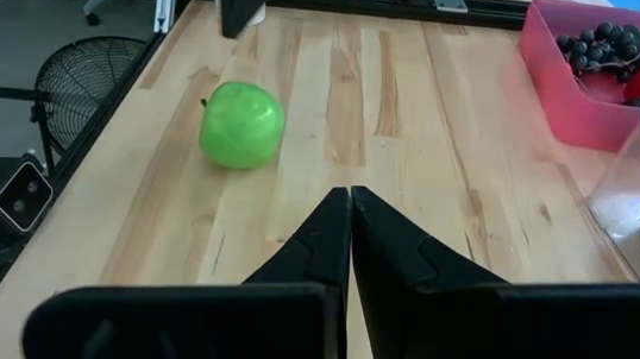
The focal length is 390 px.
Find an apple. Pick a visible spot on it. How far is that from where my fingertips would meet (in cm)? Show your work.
Where the fingertips would meet: pixel (357, 208), depth ≈ 10.9 cm
Apple: pixel (242, 124), depth ≈ 33.3 cm
Forward = object depth − fingertip depth = 33.3 − 10.9 = 22.4 cm
Right of the fingertips ≈ -7.7 cm
Down from the fingertips ≈ -3.4 cm
Straight-line distance = √(forward² + right² + down²) = √(22.4² + (-7.7)² + (-3.4)²) = 23.9 cm
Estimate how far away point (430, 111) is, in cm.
46.3
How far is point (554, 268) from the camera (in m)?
0.33
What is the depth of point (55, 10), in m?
2.25
